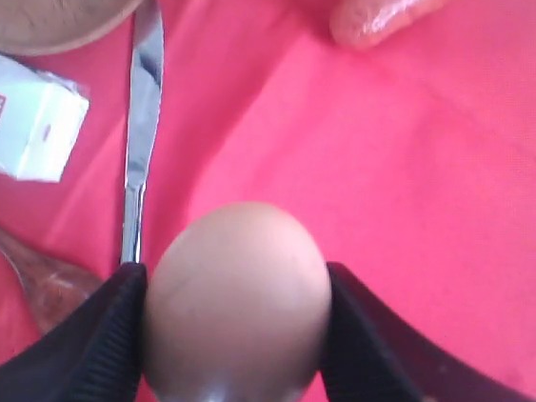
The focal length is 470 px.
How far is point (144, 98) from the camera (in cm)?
24.2
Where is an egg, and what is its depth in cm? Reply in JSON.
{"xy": [238, 299], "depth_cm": 9.0}
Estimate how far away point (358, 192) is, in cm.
22.9
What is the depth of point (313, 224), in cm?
23.0
